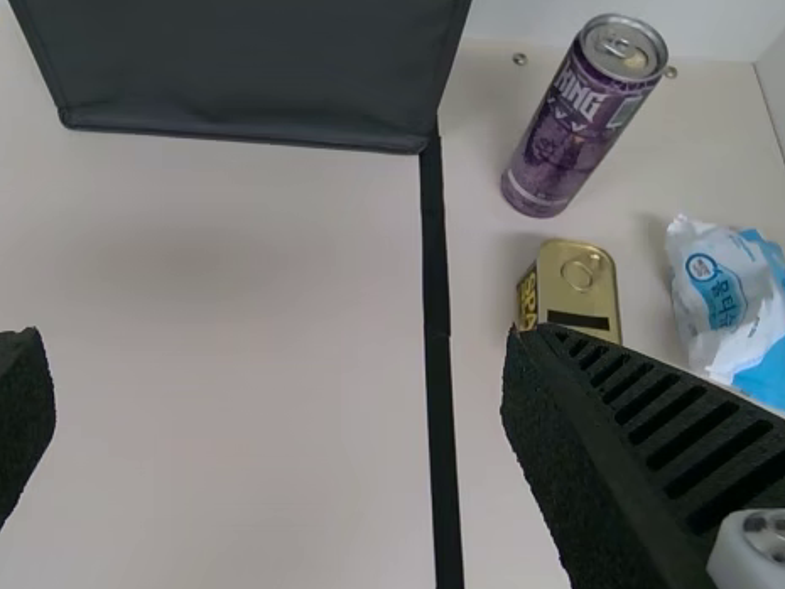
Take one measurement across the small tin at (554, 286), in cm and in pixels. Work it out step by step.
Physical size ≈ 6.4 cm
Edge pixels: (519, 281), (616, 295)
Apparent size = √((616 − 519)² + (295 − 281)²) = 98 px
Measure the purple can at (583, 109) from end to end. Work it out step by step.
Physical size ≈ 15.6 cm
Edge pixels: (517, 209), (641, 23)
Apparent size = √((641 − 517)² + (209 − 23)²) = 224 px
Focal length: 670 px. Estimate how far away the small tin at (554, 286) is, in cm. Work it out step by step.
Depth = focal length × physical size ÷ apparent size = 670 × 6.4 ÷ 98 = 43.8 cm
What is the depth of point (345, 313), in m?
0.475
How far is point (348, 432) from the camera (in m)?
0.439
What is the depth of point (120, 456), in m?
0.421
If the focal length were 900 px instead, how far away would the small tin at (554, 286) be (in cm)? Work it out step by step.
Depth = focal length × physical size ÷ apparent size = 900 × 6.4 ÷ 98 = 58.8 cm
